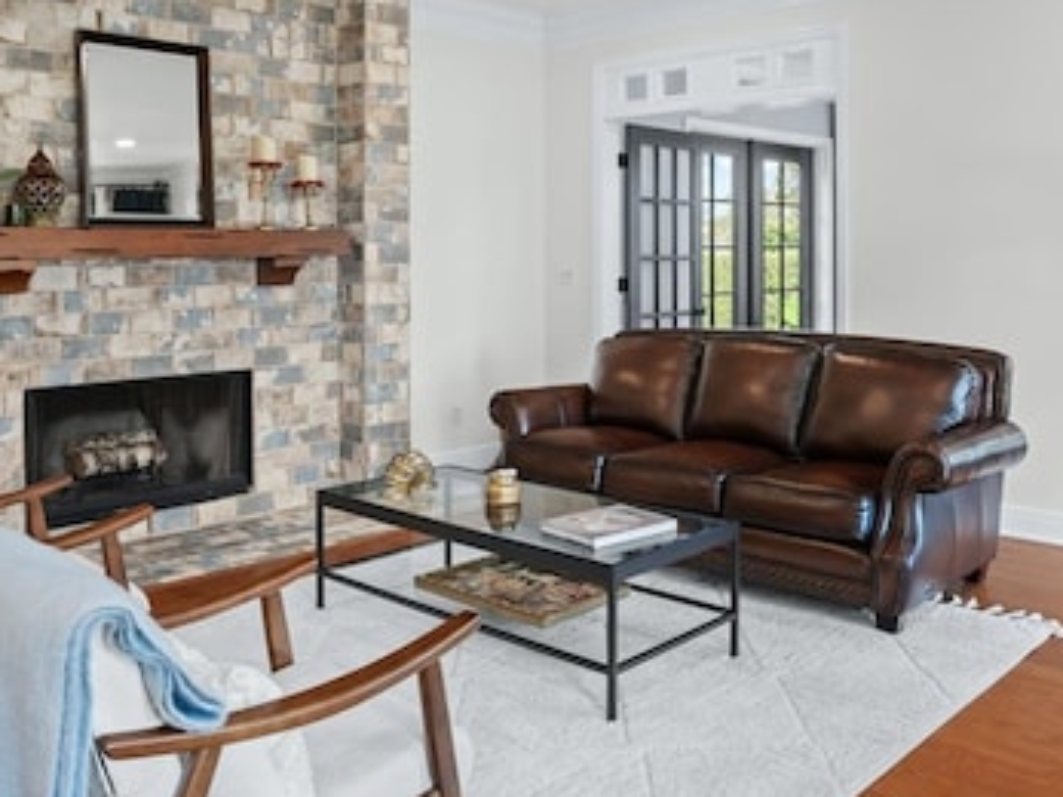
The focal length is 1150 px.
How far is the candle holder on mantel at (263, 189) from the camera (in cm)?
551.2
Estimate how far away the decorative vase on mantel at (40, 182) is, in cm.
459.8
